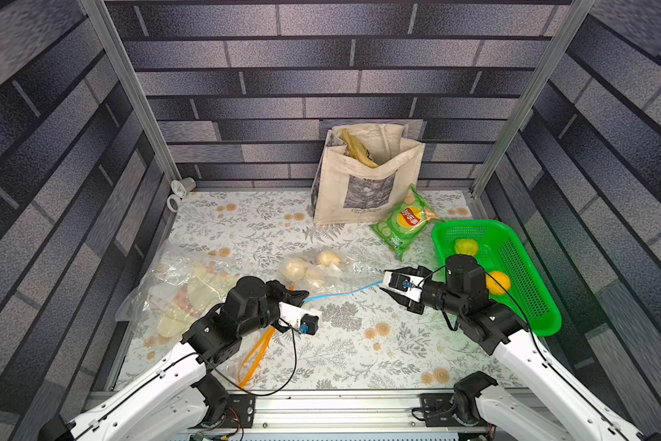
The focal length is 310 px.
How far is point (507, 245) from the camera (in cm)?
99.2
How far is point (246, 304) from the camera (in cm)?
56.1
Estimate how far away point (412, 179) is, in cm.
102.8
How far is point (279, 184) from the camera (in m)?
1.266
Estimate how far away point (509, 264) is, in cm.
98.0
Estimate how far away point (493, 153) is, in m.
1.117
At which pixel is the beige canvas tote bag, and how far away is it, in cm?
(360, 173), 91.1 cm
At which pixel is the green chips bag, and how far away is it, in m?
(397, 230), 1.014 m
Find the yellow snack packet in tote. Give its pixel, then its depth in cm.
(355, 148), 96.9 cm
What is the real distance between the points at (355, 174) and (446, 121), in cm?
40.2
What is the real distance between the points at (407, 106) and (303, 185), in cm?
48.6
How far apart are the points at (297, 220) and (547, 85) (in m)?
0.875
